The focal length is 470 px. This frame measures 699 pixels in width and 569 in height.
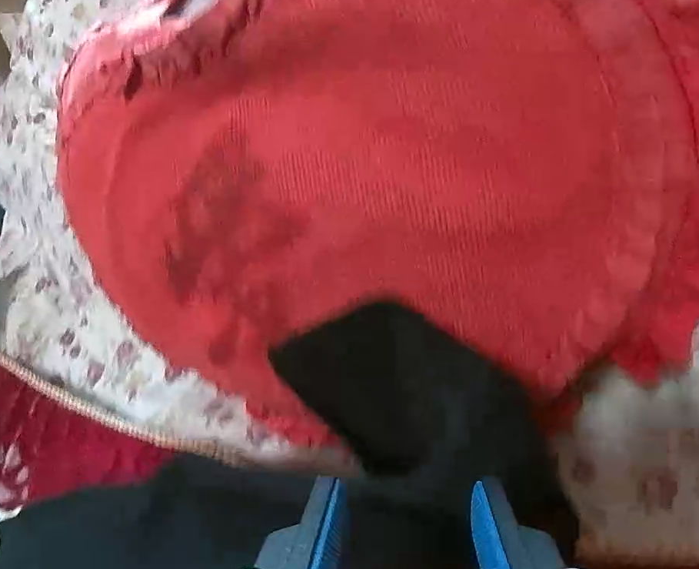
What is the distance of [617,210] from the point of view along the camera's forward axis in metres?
0.158

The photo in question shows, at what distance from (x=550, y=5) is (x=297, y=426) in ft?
0.922

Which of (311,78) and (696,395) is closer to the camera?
(311,78)

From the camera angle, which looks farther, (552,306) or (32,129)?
(32,129)

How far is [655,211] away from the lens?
6.10 inches

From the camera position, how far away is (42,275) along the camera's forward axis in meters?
0.534

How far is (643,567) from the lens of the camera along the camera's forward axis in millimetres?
155

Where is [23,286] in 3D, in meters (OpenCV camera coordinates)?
(-0.437, -0.019, 0.527)

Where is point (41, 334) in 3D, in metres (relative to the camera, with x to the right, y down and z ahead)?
(-0.374, 0.042, 0.485)

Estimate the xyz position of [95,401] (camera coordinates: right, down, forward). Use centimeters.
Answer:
(-26.9, 11.0, 43.7)

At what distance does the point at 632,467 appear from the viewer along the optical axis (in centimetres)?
21.2

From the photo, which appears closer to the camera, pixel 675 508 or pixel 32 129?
pixel 675 508

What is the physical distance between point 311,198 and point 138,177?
10.2 centimetres

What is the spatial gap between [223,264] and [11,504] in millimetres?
349

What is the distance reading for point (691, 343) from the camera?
0.746ft

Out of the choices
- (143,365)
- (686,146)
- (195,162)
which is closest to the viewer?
(686,146)

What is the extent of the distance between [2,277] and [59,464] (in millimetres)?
375

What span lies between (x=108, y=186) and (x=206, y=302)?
0.090 meters

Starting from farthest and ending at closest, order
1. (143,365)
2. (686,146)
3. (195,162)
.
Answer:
(143,365) → (195,162) → (686,146)

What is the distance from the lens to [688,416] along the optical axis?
0.730ft

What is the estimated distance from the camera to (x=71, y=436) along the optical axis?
14.15 inches

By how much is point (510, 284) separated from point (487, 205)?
3.5cm

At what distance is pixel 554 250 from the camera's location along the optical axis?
0.172m
